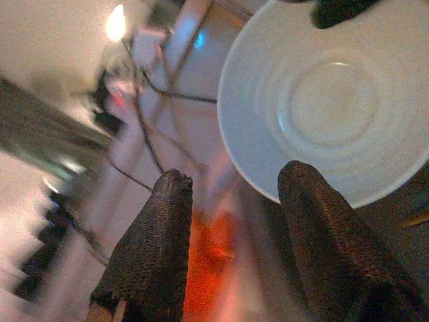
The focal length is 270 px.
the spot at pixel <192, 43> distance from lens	47.5 cm
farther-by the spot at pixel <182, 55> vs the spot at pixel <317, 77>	25.6 cm
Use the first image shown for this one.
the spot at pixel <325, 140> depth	21.5 cm
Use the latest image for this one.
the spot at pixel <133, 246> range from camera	6.5 cm
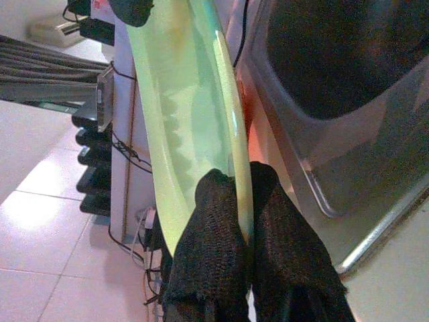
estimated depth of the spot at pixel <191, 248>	6.3 cm
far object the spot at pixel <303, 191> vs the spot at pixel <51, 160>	The spot at pixel <51, 160>
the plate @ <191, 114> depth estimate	19.2 cm
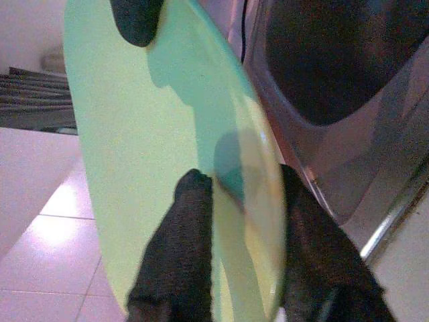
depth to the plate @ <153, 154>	14.9 cm
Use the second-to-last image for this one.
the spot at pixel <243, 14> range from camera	47.6 cm
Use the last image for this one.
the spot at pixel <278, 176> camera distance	7.4 cm
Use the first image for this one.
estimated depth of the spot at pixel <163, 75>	48.1 cm
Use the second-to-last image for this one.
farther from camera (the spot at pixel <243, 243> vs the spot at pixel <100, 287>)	The spot at pixel <100, 287>
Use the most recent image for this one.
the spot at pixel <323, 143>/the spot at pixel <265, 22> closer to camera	The spot at pixel <323, 143>
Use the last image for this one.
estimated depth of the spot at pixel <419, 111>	11.0 cm
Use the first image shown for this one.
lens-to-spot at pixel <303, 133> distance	22.8 cm
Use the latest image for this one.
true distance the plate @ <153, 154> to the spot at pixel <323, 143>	11.9 cm
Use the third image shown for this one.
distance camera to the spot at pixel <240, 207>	9.0 cm
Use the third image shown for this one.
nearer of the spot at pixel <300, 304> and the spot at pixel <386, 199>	The spot at pixel <300, 304>
